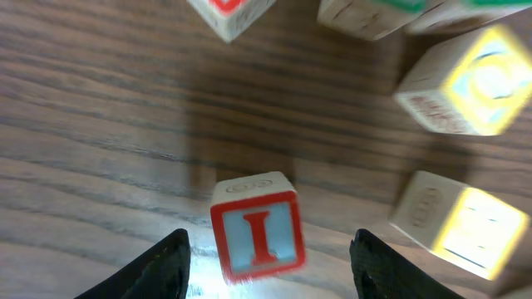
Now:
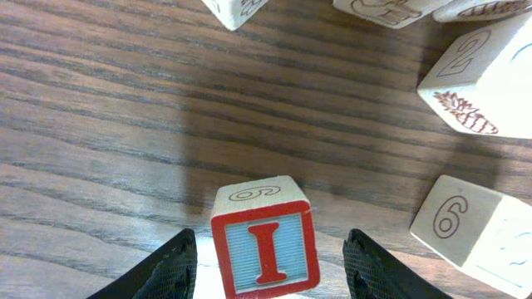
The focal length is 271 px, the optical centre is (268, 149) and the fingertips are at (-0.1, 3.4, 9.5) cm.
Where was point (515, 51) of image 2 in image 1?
[475, 59]
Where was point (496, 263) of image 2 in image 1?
[464, 247]
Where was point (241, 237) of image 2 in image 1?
[237, 224]
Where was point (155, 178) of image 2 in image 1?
[160, 175]
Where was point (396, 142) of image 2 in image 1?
[377, 141]
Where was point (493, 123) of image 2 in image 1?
[461, 122]
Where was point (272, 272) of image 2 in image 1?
[264, 255]
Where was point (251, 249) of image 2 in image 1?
[245, 234]
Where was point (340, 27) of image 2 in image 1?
[324, 40]
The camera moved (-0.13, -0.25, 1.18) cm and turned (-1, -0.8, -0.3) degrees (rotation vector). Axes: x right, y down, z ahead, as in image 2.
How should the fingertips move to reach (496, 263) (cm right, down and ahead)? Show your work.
In image 1: (464, 247)
Lens distortion: small
Without the rotation = (464, 247) rotated by (1, 0.8, 0.3) degrees = (468, 244)
Parallax in x = 468 - 496 = -28 px
Pixels from centre = 468 - 268 = 200 px
Depth = (focal length * move right - pixels from centre * move ahead) / parallax = (271 * (-0.13) - 200 * 1.18) / (-28) = (-35.23 - 236) / (-28) = -271.23 / (-28) = 9.7 cm
Right of the camera ~ 8.3 cm
Down from the camera ~ 4.1 cm
Offset = (right, down, depth) - fingertips = (8.3, 4.1, 9.7) - (-0.1, 3.4, 9.5) = (8.4, 0.7, 0.2) cm
Is that point where the fingertips would close? no
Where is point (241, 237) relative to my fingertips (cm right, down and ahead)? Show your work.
In image 1: (237, 224)
Lens distortion: small
Without the rotation = (237, 224) rotated by (1, 0.8, 0.3) degrees = (241, 219)
Parallax in y = 219 - 237 = -18 px
Pixels from centre = 219 - 149 = 70 px
Depth = (focal length * move down - pixels from centre * move ahead) / parallax = (271 * (-0.25) - 70 * 1.18) / (-18) = (-67.75 - 82.6) / (-18) = -150.35 / (-18) = 8.4 cm
Right of the camera = (x - centre x) * depth / focal length = (241 - 268) * 8.4 / 271 = -0.8 cm
Down from the camera = (y - centre y) * depth / focal length = (237 - 149) * 8.4 / 271 = 2.7 cm
Offset = (right, down, depth) - fingertips = (-0.8, 2.7, 8.4) - (-0.1, 3.4, 9.5) = (-0.7, -0.7, -1.1) cm
Is that point where the fingertips would close? maybe
